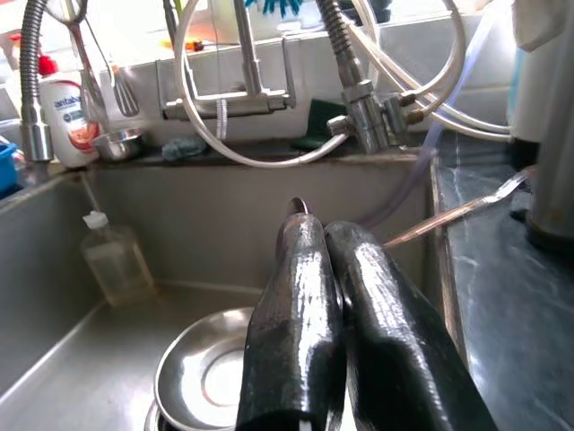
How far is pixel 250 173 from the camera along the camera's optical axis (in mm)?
475

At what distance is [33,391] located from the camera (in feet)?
1.55

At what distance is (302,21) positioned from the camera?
46.3 centimetres

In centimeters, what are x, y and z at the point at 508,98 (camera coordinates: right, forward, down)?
(20.9, 33.5, -10.5)

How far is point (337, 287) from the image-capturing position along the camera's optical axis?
7.0cm

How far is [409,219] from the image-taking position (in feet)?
1.42

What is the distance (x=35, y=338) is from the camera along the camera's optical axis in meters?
0.50

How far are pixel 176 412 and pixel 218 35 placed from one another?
1.547 feet

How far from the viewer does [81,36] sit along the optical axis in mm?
513

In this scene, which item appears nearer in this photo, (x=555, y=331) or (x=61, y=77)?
(x=555, y=331)

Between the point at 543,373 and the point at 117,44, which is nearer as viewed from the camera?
the point at 543,373

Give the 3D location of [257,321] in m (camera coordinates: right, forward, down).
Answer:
(-0.005, 0.061, 0.019)

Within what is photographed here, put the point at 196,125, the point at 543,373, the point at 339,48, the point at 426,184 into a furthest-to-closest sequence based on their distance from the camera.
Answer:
the point at 196,125 > the point at 426,184 > the point at 339,48 > the point at 543,373

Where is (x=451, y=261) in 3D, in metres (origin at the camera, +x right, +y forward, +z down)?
(0.104, 0.225, 0.033)

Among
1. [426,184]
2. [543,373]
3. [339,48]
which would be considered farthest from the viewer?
[426,184]

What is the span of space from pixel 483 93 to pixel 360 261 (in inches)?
15.27

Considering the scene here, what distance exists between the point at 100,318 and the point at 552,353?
60.8cm

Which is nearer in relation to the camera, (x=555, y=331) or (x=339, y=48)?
(x=555, y=331)

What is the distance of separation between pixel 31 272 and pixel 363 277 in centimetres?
57.5

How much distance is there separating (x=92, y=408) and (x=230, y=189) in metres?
0.33

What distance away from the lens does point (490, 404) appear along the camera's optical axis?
14.2cm

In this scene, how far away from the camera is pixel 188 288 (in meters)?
0.62

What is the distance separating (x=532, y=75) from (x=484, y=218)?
0.12 metres
